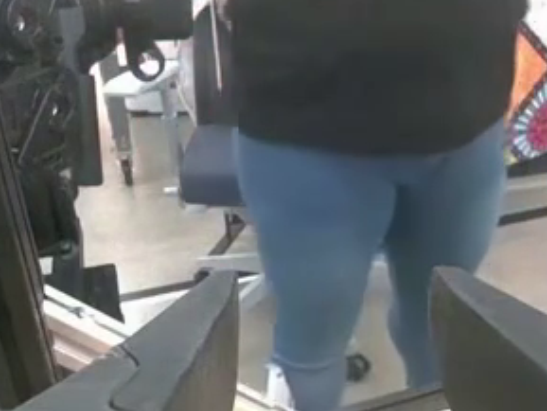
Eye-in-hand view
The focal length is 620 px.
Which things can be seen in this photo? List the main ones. Person, gripper fingers, chair, black machinery, colorful patterned item, floor
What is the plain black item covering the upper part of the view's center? It is a black top worn by a person.
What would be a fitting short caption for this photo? Gripper's view of someone standing indoors
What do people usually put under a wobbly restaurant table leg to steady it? A folded napkin or piece of cardboard
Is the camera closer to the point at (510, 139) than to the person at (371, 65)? No.
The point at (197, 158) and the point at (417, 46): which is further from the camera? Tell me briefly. The point at (197, 158), I'd say.
